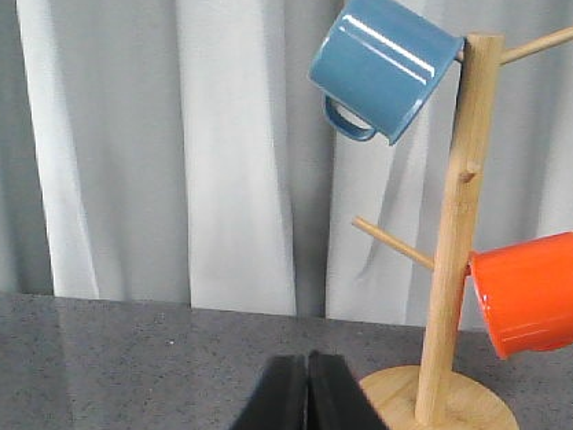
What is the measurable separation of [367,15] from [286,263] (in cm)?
29.4

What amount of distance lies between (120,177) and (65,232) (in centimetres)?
7.3

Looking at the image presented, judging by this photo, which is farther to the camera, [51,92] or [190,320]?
[190,320]

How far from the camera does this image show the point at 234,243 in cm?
62.8

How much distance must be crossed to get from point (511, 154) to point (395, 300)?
16.6cm

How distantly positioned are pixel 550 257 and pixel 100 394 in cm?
35.0

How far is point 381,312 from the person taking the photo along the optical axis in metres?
0.63

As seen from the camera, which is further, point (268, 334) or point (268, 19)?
point (268, 334)

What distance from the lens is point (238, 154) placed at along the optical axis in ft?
1.93

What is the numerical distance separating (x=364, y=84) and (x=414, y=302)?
0.954 feet

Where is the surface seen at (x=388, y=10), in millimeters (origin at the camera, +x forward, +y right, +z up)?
(383, 57, 114)

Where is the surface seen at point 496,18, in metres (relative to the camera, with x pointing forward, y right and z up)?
(0.530, 0.163, 0.152)

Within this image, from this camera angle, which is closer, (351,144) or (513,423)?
(513,423)

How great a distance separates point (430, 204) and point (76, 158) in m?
0.31

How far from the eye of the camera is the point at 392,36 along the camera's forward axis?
37.7 centimetres

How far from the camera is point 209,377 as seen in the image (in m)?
0.56

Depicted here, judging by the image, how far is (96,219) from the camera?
2.096 feet

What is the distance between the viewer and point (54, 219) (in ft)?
2.10

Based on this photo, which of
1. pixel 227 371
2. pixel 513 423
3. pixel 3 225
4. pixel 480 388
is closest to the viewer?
pixel 513 423

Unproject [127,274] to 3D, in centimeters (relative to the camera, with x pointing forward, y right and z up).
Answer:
(67.9, -15.9, -5.9)

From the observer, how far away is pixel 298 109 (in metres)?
0.59

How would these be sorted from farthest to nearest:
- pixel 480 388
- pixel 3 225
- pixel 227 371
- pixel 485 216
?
1. pixel 3 225
2. pixel 485 216
3. pixel 227 371
4. pixel 480 388

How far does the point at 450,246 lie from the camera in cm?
43.0
